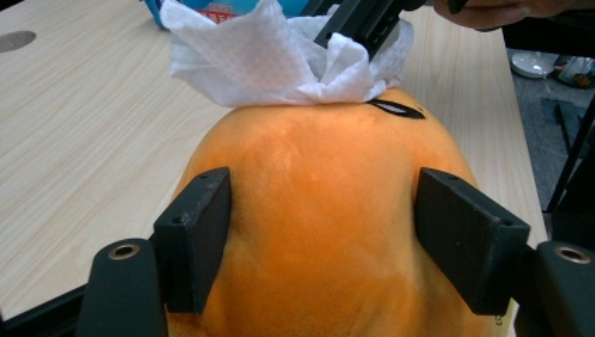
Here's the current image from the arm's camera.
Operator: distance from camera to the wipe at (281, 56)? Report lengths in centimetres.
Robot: 10.1 cm
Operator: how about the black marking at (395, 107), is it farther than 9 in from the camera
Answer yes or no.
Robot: no
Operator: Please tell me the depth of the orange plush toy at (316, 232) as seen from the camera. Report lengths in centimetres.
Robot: 8.3 cm
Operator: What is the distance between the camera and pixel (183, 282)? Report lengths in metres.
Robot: 0.064 m
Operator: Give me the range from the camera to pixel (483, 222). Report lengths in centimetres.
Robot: 6.5 cm
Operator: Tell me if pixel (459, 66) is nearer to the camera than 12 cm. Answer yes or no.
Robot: no
